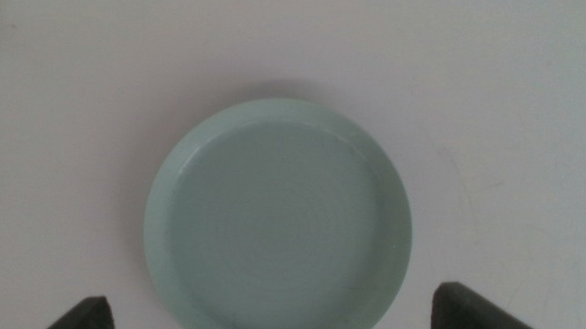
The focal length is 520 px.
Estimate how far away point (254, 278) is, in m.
0.372
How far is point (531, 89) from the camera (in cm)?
38.8
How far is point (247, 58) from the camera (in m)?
0.400
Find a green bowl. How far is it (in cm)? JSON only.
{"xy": [277, 230], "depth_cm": 37.6}
